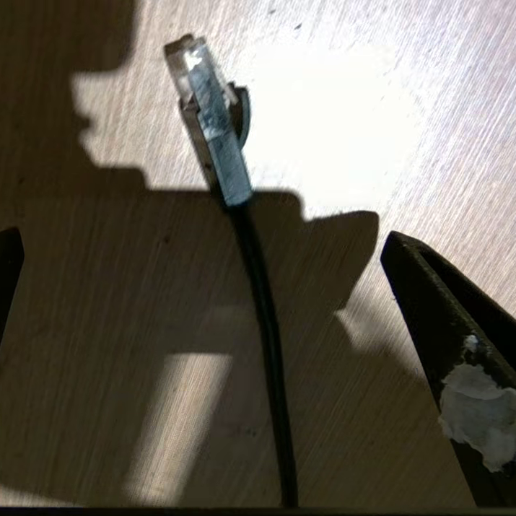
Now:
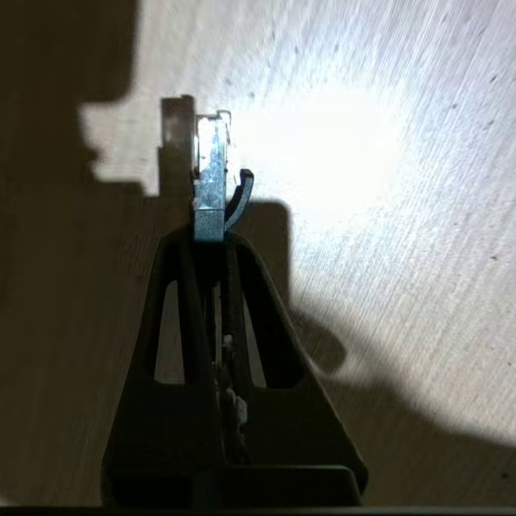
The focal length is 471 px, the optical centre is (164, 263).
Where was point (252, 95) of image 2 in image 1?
[298, 28]
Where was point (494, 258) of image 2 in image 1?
out of view
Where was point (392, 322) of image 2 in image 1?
hidden
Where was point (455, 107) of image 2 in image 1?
out of view
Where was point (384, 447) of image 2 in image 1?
[420, 418]
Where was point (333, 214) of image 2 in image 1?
[382, 167]
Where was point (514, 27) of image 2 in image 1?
out of view
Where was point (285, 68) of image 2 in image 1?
out of view
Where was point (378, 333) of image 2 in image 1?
hidden
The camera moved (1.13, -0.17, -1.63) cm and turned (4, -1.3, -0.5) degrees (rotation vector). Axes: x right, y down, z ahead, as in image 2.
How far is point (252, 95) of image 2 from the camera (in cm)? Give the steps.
Same point in image 1: (298, 28)
Lens distortion: small
With the camera's turn undone = (298, 28) rotated by (-4, 1.3, 0.5) degrees = (307, 68)
Disparity in x = 307 - 252 = 55 px
Pixels from centre = 307 - 164 = 143 px
Depth = (focal length * move right - pixels from centre * move ahead) / disparity = (471 * 1.13 - 143 * (-1.63)) / 55 = (532.23 - (-233.09)) / 55 = 765.32 / 55 = 13.9 cm
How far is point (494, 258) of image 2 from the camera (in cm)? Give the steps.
Same point in image 1: out of view, so can't triangulate
Depth ≈ 14.9 cm
